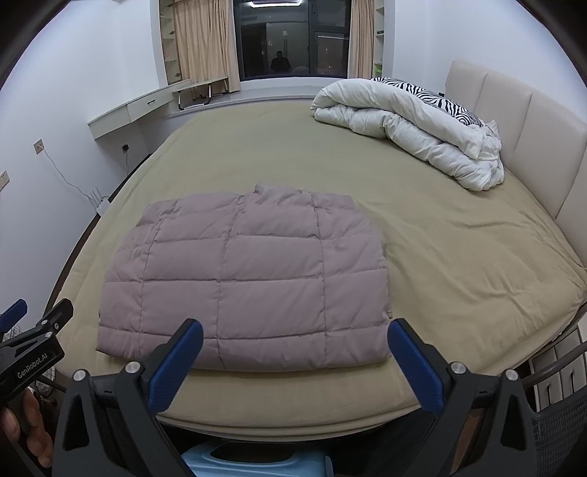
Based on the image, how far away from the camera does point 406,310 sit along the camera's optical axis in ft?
1.036

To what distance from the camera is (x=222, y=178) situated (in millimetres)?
619

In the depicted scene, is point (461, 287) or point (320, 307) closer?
point (320, 307)

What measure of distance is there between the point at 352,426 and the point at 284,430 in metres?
0.088

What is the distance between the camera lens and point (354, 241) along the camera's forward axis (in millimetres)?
315

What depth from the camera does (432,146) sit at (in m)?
0.634

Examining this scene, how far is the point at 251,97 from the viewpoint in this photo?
186.8 centimetres

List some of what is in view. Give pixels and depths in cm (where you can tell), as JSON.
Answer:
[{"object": "headboard", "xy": [514, 121]}, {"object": "bundled white duvet", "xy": [411, 128], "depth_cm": 67.6}]

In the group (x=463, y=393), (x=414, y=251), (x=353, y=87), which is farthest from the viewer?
(x=353, y=87)

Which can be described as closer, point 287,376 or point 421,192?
point 287,376

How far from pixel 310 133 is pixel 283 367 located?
90.8 cm

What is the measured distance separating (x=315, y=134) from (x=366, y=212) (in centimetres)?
57.2

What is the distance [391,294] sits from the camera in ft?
1.096

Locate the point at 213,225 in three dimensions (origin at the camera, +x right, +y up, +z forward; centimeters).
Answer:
(-11.6, 4.1, 30.6)

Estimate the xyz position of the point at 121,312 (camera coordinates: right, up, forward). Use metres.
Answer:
(-0.231, -0.078, 0.230)

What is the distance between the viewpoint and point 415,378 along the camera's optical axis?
0.077 m

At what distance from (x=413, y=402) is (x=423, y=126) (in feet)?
2.804

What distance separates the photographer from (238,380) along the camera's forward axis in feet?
0.835
